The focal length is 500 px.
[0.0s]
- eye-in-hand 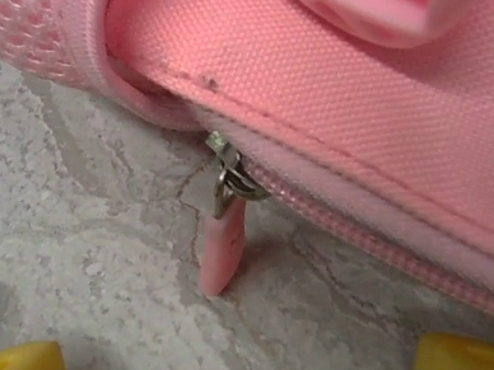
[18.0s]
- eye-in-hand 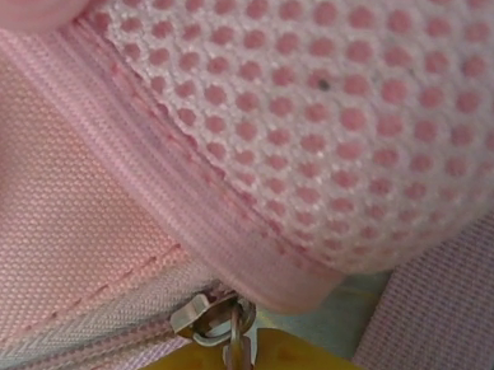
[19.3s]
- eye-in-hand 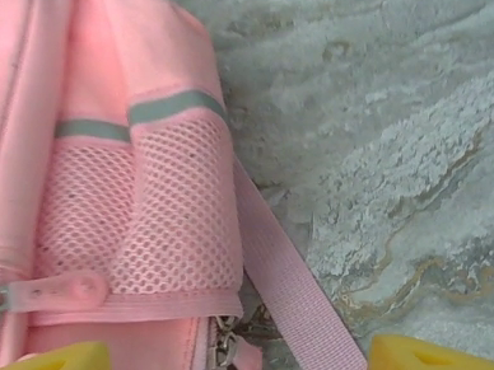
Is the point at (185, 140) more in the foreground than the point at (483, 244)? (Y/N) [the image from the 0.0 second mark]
N
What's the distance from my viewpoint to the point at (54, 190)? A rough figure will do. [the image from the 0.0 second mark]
12 cm
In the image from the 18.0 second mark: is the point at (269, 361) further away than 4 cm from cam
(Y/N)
Y
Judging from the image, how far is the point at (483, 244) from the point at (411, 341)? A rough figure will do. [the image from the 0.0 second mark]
5 cm
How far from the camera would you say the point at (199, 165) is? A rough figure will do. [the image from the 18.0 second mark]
7 cm
